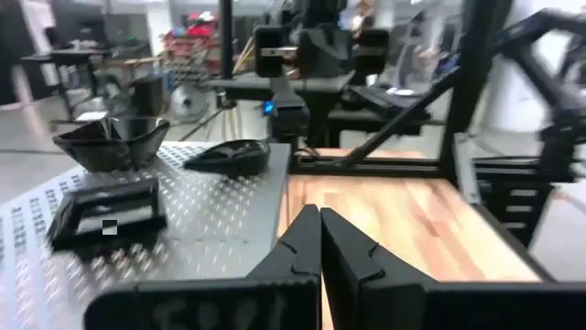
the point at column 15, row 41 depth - 347.9 cm.
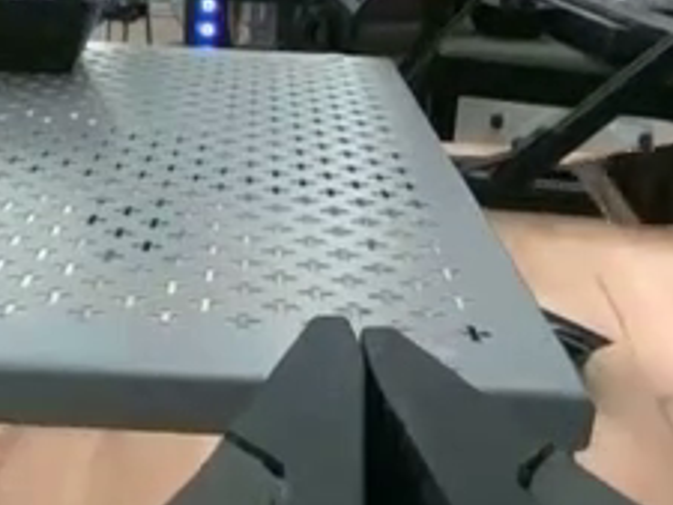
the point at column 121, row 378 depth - 17.4 cm.
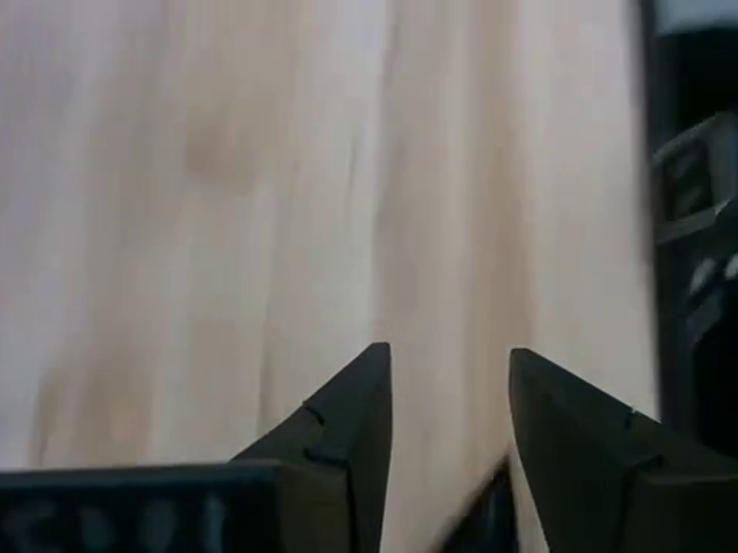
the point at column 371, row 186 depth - 24.2 cm.
